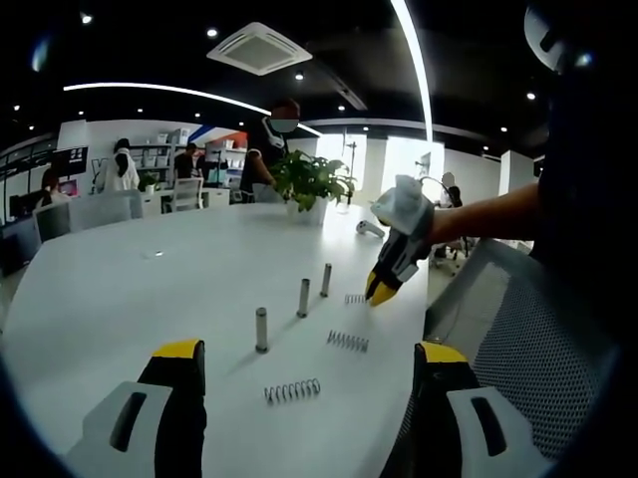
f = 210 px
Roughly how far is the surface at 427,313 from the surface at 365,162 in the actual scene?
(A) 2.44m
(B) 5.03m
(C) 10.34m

(B) 5.03m

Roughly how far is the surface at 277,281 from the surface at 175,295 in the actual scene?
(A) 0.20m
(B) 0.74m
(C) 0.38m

(A) 0.20m

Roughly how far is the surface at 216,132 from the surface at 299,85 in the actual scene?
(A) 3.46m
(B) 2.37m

(B) 2.37m

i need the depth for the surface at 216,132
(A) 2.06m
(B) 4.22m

(B) 4.22m

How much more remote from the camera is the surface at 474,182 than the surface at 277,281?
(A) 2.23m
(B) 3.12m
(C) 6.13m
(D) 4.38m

(B) 3.12m

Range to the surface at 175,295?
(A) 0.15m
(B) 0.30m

(B) 0.30m

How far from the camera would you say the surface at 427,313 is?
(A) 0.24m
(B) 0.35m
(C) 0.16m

(B) 0.35m

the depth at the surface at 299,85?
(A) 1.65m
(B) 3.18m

(B) 3.18m

